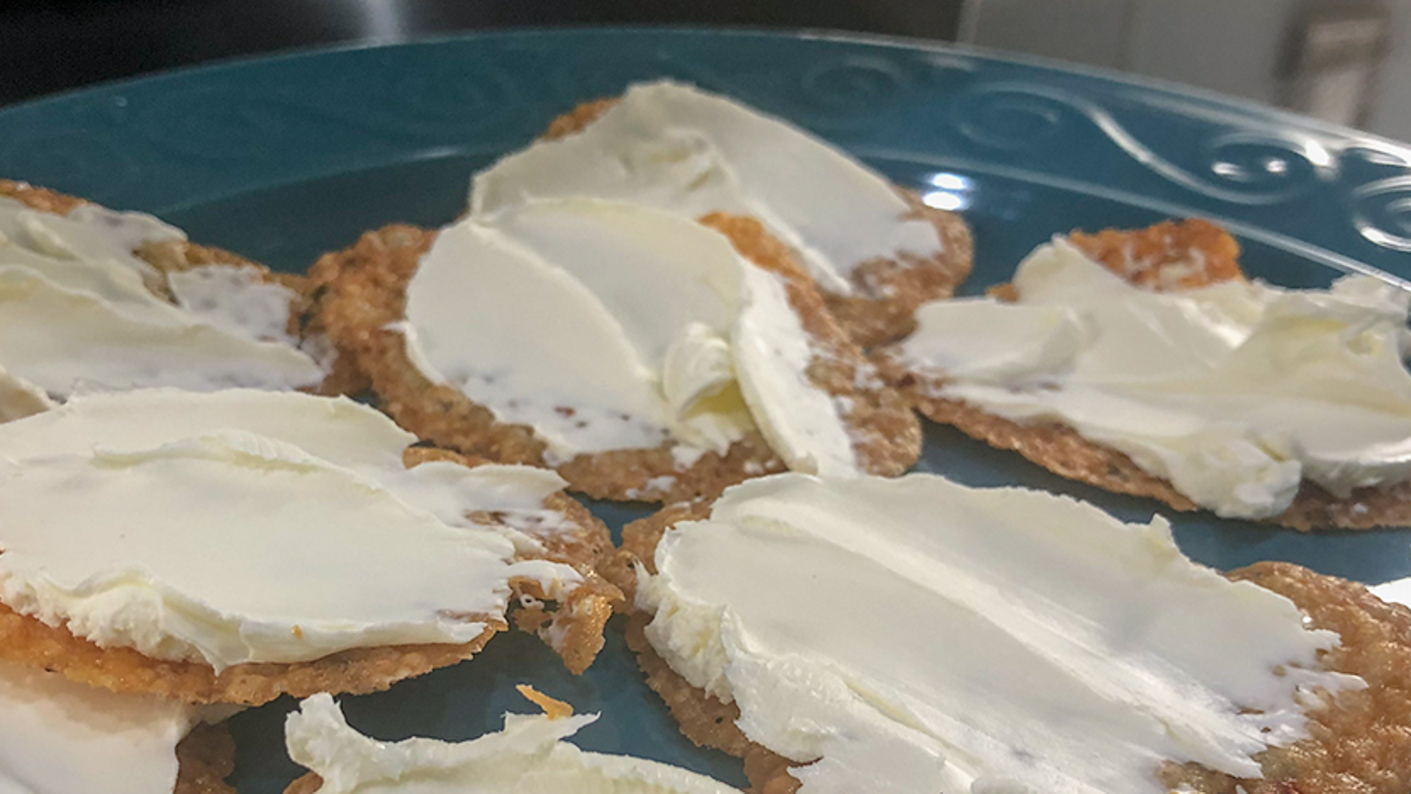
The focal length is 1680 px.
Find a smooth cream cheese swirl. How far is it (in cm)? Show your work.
Location: (979, 652)
Edges: (638, 591), (1345, 687)
Apparent span = sqrt((1345 - 638)^2 + (687 - 591)^2) = 713 px
Physical span ≈ 5.5 cm
Depth = focal length * physical span / apparent span = 1680 * 5.5 / 713 = 13.0 cm
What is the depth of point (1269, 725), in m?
0.129
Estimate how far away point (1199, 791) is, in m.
0.124
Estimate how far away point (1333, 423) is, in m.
0.159
